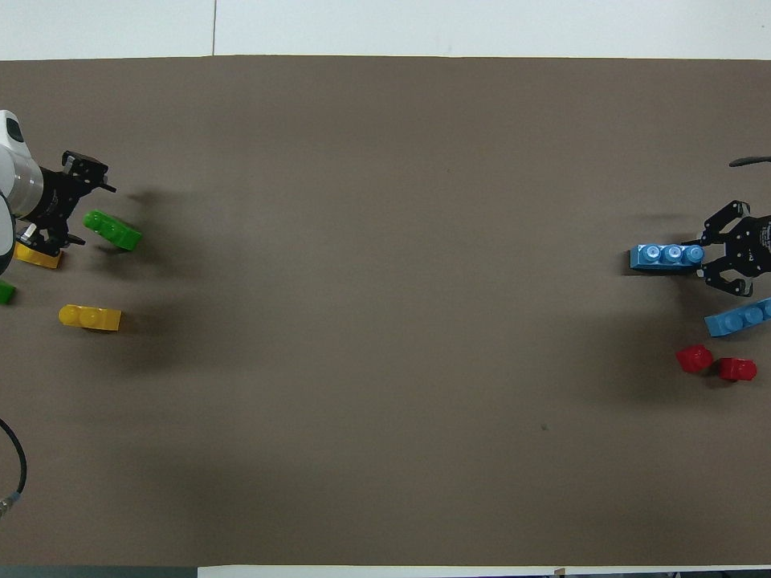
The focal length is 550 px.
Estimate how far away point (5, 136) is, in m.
0.65
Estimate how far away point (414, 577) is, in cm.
81.4
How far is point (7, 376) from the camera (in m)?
0.84
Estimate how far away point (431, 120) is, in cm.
88.9
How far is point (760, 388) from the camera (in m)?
0.84
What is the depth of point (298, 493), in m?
0.82
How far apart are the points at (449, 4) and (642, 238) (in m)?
0.50
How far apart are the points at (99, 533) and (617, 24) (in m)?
1.13
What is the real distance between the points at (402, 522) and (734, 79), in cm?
87.4
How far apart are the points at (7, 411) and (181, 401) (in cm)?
26.8
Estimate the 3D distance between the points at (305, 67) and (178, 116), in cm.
21.8
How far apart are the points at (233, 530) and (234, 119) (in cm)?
63.7
